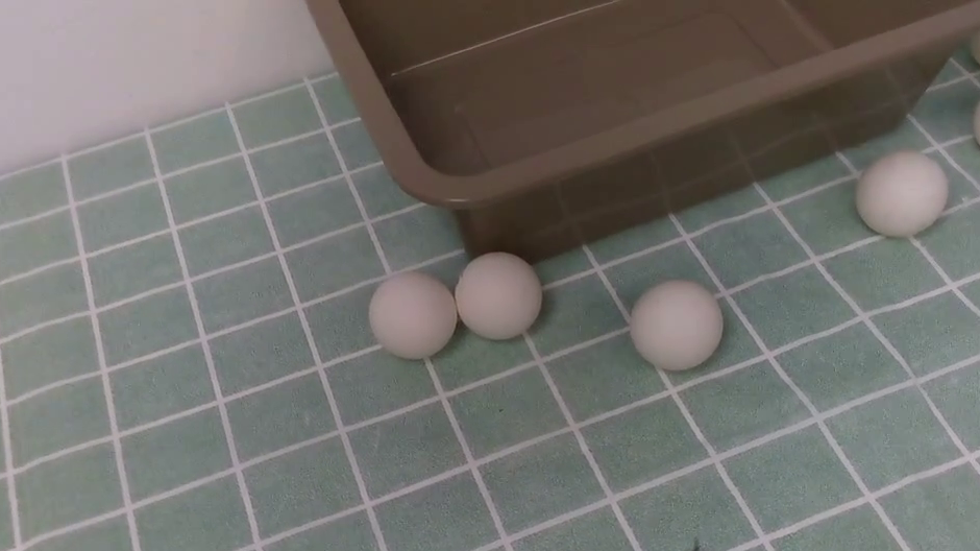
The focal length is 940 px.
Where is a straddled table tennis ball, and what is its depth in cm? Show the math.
Position in the image: (902, 194)
Opposite edges: (872, 165), (931, 224)
Size in the image = √((931 − 872)² + (224 − 165)²) = 83 px
Real size ≈ 3.8 cm
Depth = focal length × real size ÷ size in the image = 940 × 3.8 ÷ 83 = 43.0 cm
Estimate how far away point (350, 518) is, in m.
0.40
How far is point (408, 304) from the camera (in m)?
0.41
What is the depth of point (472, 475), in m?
0.40
